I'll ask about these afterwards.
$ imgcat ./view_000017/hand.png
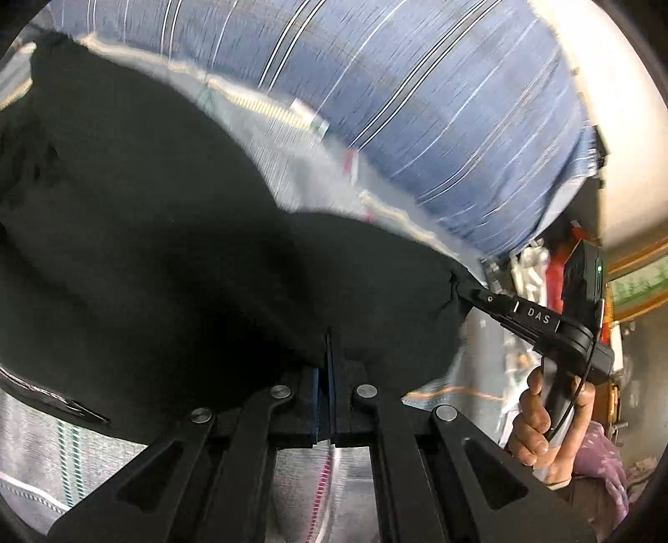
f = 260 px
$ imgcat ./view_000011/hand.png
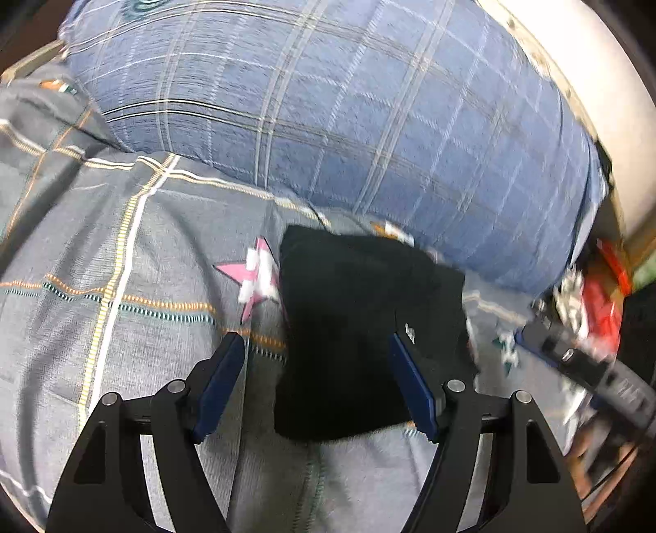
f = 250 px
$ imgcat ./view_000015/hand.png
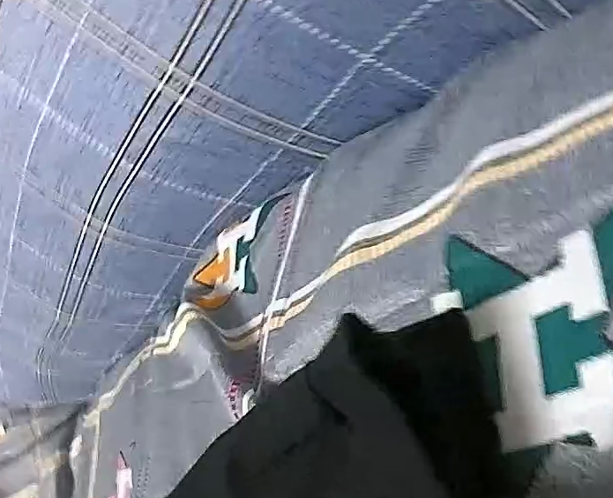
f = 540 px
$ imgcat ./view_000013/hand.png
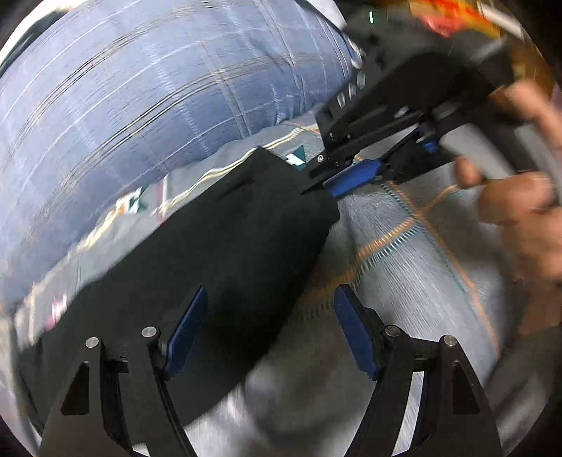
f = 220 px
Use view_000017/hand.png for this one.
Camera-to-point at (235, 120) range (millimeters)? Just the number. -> 186
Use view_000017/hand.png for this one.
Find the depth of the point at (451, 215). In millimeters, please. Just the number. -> 412
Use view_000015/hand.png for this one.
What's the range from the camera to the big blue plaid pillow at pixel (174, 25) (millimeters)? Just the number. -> 290
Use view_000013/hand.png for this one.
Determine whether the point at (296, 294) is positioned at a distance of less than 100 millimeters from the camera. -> nope
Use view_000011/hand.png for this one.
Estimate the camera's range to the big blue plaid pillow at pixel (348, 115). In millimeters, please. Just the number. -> 280
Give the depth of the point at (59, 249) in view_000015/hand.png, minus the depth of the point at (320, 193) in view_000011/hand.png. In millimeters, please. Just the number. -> 100
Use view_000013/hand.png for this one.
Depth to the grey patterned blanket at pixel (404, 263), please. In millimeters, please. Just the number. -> 144
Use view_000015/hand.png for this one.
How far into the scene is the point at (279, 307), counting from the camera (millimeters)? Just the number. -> 260
